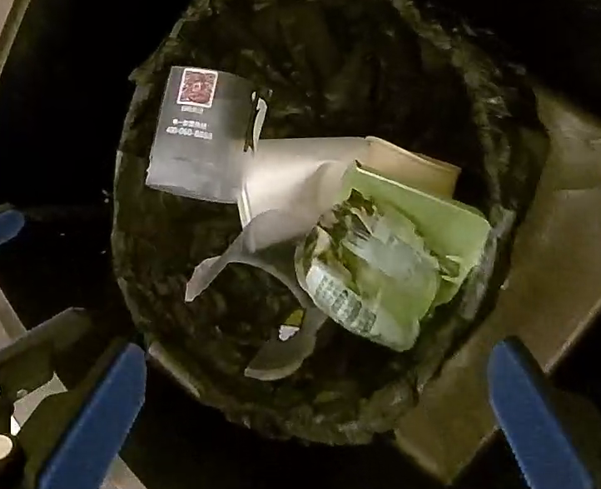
Query: the spot at (411, 282) or the spot at (494, 262) nearer to camera
Result: The spot at (494, 262)
Query: Of the spot at (151, 113) and the spot at (487, 197), which one is farther from the camera?
Result: The spot at (151, 113)
Query: I'm wondering how far the spot at (593, 178) is from the spot at (494, 262). Use millimeters. A rough figure will do. Write numbers in words.
Result: One hundred forty-eight millimetres
Query: depth of the spot at (593, 178)
Use millimeters. A rough figure will do. Write numbers in words.
Result: Two hundred eighty-seven millimetres
Query: Estimate how far from the lens the spot at (176, 470) is. Use millimeters. A rough figure will do. Write numbers in words.
Result: Two hundred sixty millimetres
Query: What depth would a depth sensor at the camera report for the spot at (442, 116) in millimeters? A rough figure will do. Write numbers in words.
Result: Two hundred ninety-four millimetres
Query: How far is the spot at (176, 470) to the spot at (151, 113) in millimeters? A rough figure will do. Write numbers in words.
Result: Two hundred sixteen millimetres
